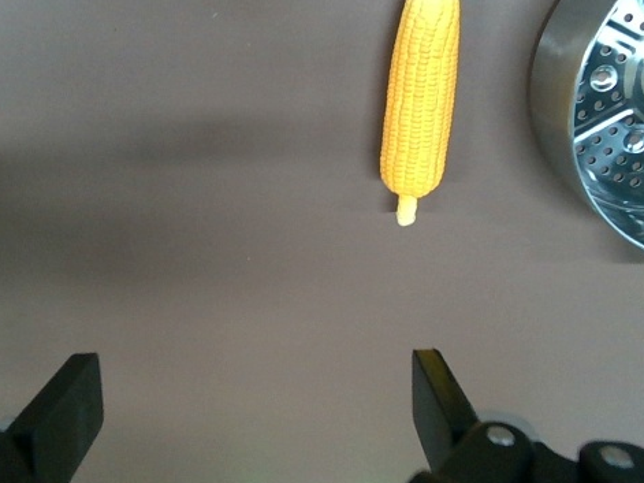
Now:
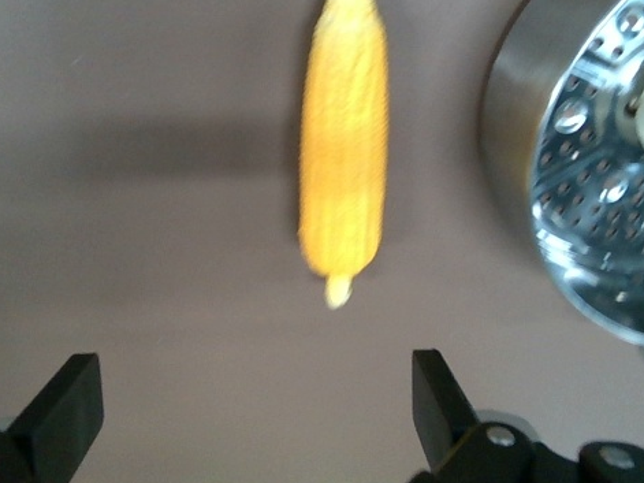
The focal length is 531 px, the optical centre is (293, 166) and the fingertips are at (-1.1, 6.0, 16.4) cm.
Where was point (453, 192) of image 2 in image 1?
[504, 140]
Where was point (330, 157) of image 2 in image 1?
[412, 93]
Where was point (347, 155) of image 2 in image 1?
[426, 92]
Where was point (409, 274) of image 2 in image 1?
[463, 209]
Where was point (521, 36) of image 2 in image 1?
[563, 11]
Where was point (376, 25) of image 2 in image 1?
out of view
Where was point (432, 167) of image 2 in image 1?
[489, 119]
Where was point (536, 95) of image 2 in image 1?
[572, 57]
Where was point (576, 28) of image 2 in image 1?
[603, 2]
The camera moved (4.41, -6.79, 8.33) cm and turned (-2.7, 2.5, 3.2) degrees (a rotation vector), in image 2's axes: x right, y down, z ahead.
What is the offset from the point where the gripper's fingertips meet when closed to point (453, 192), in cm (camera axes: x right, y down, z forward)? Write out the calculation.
In image 1: (504, 140)
Lens distortion: small
Corrected for the turn = (504, 140) rotated by (2.7, -2.5, -3.2) degrees = (476, 104)
Shift in y = 104 - 192 = -88 px
Pixels from centre = 104 - 166 = -62 px
Depth = (focal length * move down - pixels from centre * move ahead) / shift = (531 * (-6.79) - (-62) * 8.33) / (-88) = (-3605.49 - (-516.46)) / (-88) = -3089.03 / (-88) = 35.1 cm
Right of the camera = (x - centre x) * depth / focal length = (453 - 293) * 35.1 / 531 = 10.6 cm
Down from the camera = (y - centre y) * depth / focal length = (192 - 166) * 35.1 / 531 = 1.7 cm
Offset = (right, down, depth) - fingertips = (10.6, 1.7, 35.1) - (-1.1, 6.0, 16.4) = (11.7, -4.3, 18.7) cm
If I closed now, would that point be between the fingertips? no
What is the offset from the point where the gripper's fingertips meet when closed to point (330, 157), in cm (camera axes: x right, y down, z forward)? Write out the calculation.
In image 1: (412, 93)
Lens distortion: small
Corrected for the turn = (412, 93) rotated by (2.7, -2.5, -3.2) degrees = (384, 62)
Shift in y = 62 - 157 = -95 px
Pixels from centre = 62 - 166 = -104 px
Depth = (focal length * move down - pixels from centre * move ahead) / shift = (531 * (-6.79) - (-104) * 8.33) / (-95) = (-3605.49 - (-866.32)) / (-95) = -2739.17 / (-95) = 28.8 cm
Right of the camera = (x - centre x) * depth / focal length = (330 - 293) * 28.8 / 531 = 2.0 cm
Down from the camera = (y - centre y) * depth / focal length = (157 - 166) * 28.8 / 531 = -0.5 cm
Offset = (right, down, depth) - fingertips = (2.0, -0.5, 28.8) - (-1.1, 6.0, 16.4) = (3.1, -6.5, 12.4) cm
If I closed now, would that point be between the fingertips? no
